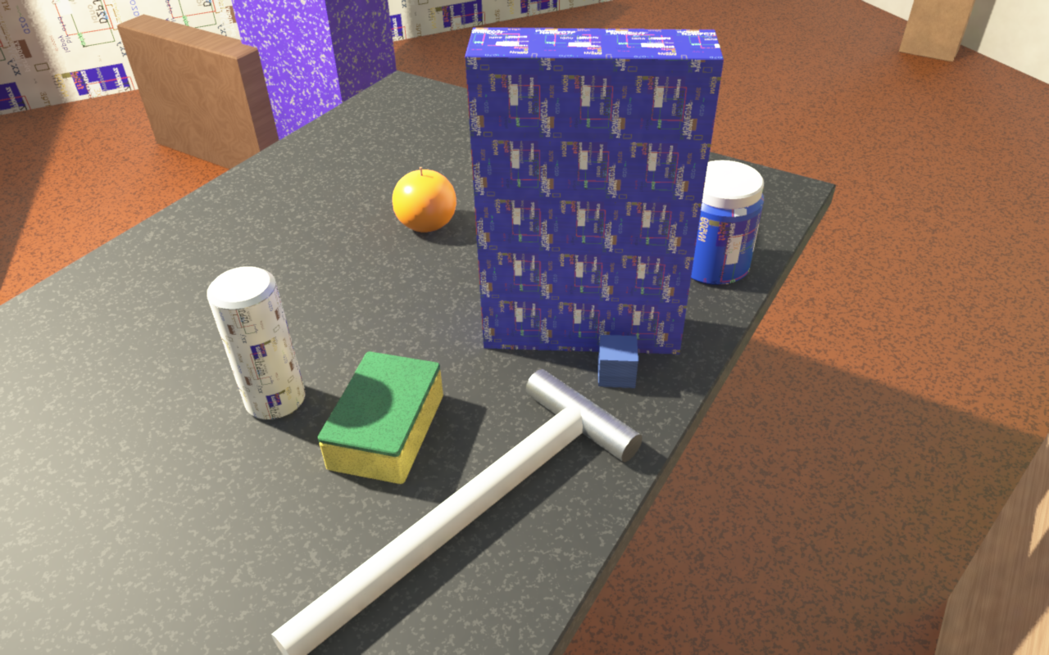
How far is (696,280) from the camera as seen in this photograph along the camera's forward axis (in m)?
0.862

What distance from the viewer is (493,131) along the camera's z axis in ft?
2.088

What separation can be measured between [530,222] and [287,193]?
0.439 metres

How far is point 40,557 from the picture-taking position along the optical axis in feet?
2.033

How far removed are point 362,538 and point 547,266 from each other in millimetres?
274

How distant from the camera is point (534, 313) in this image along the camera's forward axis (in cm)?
75.6

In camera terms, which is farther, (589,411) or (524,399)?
(524,399)

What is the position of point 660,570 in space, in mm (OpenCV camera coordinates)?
(227, 405, 1368)

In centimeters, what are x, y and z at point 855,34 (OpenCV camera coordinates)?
(123.6, -109.5, 306.9)

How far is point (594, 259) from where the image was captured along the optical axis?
711 millimetres

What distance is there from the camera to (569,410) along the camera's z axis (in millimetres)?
691

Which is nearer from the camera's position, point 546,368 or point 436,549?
point 436,549

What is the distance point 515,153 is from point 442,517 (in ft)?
0.941

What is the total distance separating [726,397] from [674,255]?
1023 millimetres

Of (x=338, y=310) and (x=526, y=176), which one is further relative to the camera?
(x=338, y=310)

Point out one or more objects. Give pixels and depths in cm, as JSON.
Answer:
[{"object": "can", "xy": [257, 341], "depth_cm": 65.9}, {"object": "box", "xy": [588, 181], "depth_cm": 66.0}]

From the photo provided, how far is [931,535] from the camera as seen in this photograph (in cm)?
141.2

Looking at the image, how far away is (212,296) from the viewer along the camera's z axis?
0.641 meters
